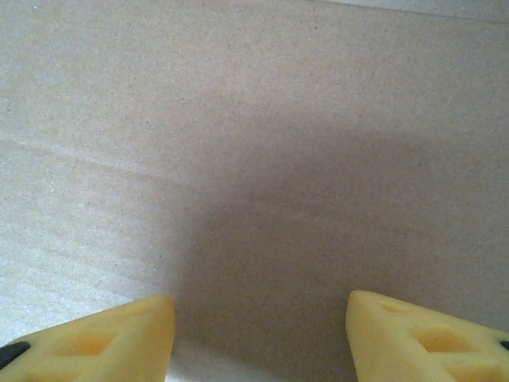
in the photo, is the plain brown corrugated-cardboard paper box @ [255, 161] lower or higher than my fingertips higher
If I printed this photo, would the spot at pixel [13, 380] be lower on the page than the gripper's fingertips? yes
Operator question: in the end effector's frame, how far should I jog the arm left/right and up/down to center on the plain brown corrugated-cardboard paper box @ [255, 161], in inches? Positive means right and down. -0.1, -1.4
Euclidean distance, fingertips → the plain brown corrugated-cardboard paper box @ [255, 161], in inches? 1.8
